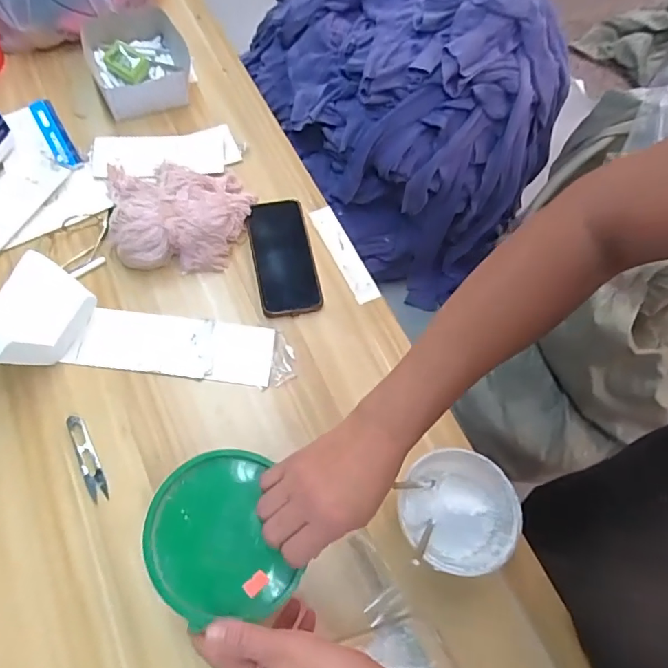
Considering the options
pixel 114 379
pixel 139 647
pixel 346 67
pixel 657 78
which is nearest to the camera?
pixel 139 647

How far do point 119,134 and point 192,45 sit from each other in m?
0.219

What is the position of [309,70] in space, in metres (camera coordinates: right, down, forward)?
(-0.076, -0.691, 1.352)

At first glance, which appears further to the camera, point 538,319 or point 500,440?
point 500,440

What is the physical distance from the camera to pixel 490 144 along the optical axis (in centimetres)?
123.4

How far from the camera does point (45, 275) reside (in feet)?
1.807

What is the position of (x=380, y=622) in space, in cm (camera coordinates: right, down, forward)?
(4.4, 29.1, 50.1)

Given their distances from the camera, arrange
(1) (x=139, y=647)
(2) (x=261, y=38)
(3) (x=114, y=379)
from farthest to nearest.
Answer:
(2) (x=261, y=38)
(3) (x=114, y=379)
(1) (x=139, y=647)

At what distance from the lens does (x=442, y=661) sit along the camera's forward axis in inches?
19.42

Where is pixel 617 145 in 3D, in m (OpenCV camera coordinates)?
(0.593, -0.399, 1.181)

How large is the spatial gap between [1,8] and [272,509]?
2.812ft

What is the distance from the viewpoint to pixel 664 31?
6.812 feet

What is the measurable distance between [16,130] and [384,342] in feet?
2.058

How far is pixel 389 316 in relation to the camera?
0.647 metres

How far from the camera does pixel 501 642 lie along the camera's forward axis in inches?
21.15

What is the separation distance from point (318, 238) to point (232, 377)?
0.227 meters

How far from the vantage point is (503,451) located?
3.699 feet

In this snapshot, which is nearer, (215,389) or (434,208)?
(215,389)

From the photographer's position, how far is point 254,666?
1.153ft

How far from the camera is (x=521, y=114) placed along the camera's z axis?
3.991ft

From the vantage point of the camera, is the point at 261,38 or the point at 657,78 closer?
the point at 261,38

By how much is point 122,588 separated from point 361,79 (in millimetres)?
1151

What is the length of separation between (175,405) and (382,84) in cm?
93.1
